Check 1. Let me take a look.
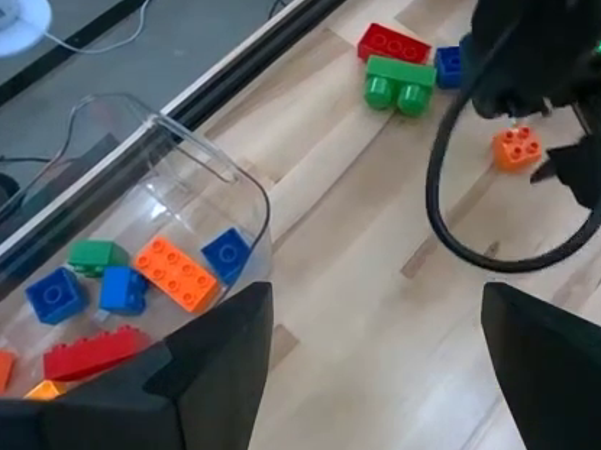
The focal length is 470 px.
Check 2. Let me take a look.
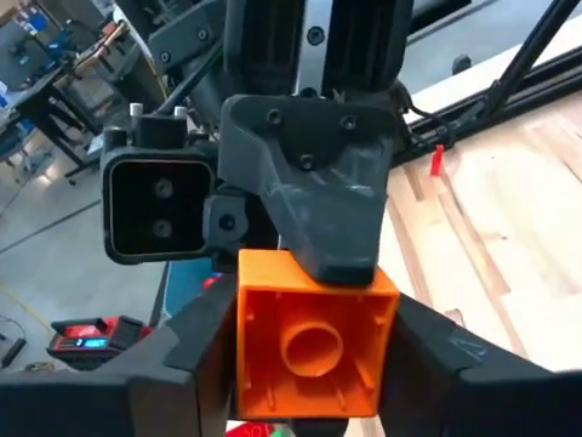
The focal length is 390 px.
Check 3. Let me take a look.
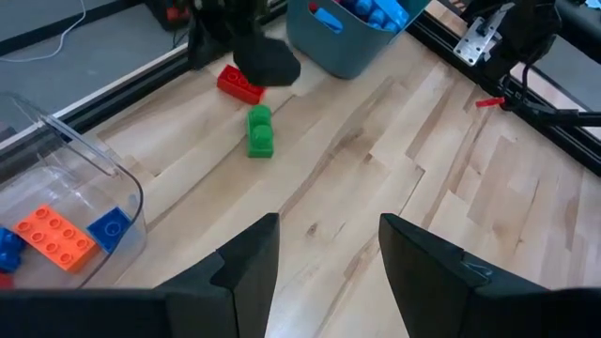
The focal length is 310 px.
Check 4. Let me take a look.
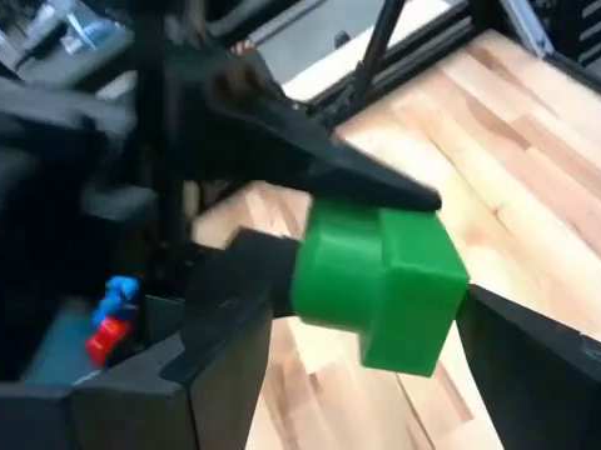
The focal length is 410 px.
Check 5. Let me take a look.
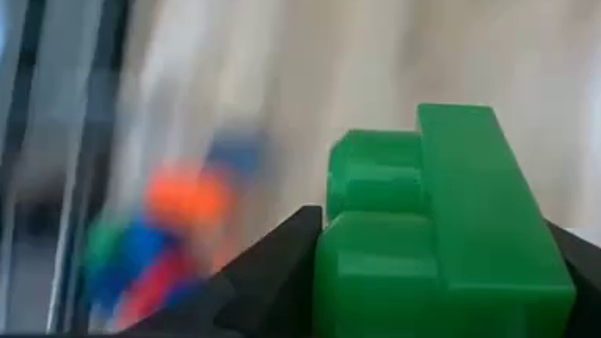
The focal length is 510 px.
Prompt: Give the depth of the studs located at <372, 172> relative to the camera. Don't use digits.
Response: Ten centimetres.

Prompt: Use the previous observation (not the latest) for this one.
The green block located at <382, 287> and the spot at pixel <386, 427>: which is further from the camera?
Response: The spot at pixel <386, 427>.

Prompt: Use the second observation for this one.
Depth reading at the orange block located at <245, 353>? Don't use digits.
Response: Eight centimetres.

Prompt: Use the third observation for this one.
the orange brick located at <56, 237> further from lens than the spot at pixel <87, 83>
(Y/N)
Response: N.

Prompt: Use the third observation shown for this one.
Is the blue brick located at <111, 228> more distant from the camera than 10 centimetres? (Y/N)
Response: Y.

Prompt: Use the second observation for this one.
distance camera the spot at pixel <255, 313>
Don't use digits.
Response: Eight centimetres.

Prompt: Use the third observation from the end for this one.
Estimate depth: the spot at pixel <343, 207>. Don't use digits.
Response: Forty-one centimetres.

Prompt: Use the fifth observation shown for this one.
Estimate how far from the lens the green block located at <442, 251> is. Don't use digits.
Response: Seven centimetres.

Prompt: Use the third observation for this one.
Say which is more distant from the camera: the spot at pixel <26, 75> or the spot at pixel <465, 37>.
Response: The spot at pixel <26, 75>.

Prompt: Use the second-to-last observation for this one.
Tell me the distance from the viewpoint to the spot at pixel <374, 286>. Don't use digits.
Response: Ten centimetres.

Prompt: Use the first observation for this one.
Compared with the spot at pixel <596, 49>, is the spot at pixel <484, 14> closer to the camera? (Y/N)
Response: N.

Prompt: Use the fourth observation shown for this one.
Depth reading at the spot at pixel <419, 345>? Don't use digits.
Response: Ten centimetres.

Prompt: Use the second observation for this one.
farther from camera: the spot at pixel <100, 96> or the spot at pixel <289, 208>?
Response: The spot at pixel <100, 96>.

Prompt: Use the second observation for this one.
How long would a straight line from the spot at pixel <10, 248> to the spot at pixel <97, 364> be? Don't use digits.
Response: Three hundred thirty-one centimetres.

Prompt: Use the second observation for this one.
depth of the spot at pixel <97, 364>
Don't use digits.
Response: One hundred sixty-seven centimetres.

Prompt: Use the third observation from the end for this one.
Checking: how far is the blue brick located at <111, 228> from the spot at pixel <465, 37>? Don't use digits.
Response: Seventy-two centimetres.

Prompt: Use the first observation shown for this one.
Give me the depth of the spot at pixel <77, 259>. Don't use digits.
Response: Thirty-seven centimetres.

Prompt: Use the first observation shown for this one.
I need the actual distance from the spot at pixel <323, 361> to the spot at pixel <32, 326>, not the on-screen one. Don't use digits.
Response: Twenty-four centimetres.

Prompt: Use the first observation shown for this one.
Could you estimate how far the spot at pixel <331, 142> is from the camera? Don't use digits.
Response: Forty-three centimetres.

